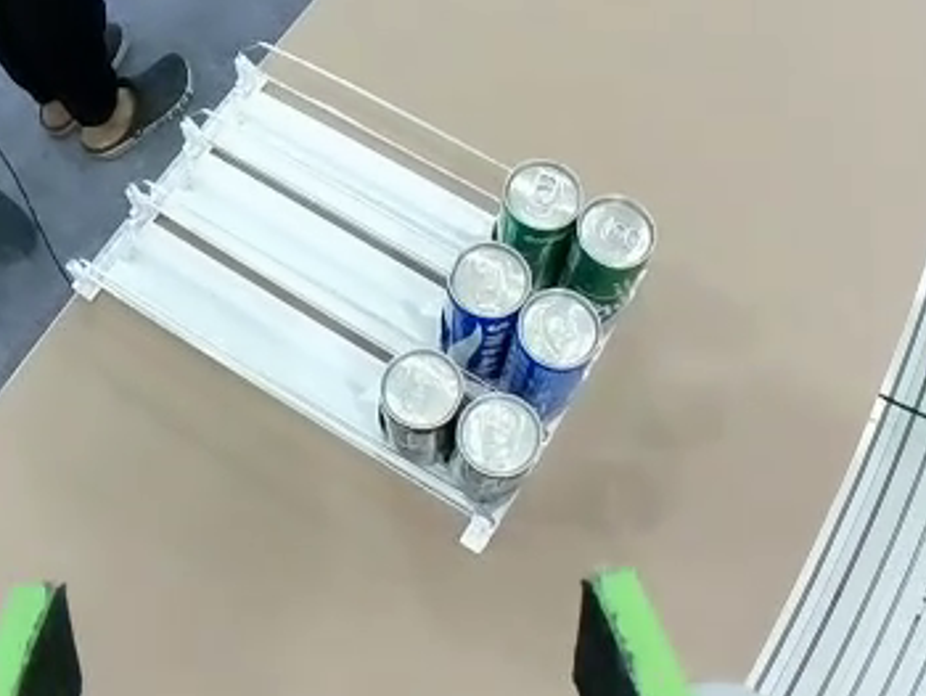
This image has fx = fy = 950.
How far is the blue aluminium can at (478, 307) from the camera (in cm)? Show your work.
Physical size ≈ 4.2 cm
Edges: (448, 297), (513, 319)
Size in the image = √((513 − 448)² + (319 − 297)²) = 69 px
Distance = focal length × physical size ÷ size in the image = 950 × 4.2 ÷ 69 = 57.8 cm
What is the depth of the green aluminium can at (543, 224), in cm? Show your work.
Physical size ≈ 4.8 cm
Edges: (501, 214), (573, 231)
Size in the image = √((573 − 501)² + (231 − 214)²) = 74 px
Distance = focal length × physical size ÷ size in the image = 950 × 4.8 ÷ 74 = 61.6 cm
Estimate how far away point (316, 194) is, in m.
0.764
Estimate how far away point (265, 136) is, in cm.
78.8
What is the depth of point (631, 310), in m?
0.713
